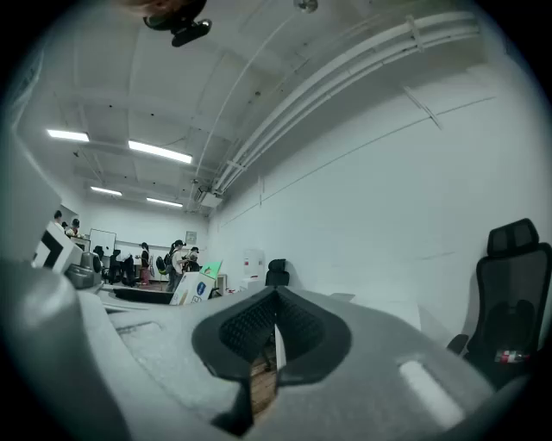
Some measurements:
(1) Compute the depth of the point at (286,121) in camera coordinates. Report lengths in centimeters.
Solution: 140
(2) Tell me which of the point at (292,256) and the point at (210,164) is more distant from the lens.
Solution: point at (210,164)
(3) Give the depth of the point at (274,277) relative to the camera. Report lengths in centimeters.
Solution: 156
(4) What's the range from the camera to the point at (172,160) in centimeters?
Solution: 263
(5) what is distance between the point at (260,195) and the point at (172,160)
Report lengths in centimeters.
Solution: 264
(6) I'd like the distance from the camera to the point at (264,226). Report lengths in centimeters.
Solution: 212
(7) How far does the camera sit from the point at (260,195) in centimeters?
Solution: 237
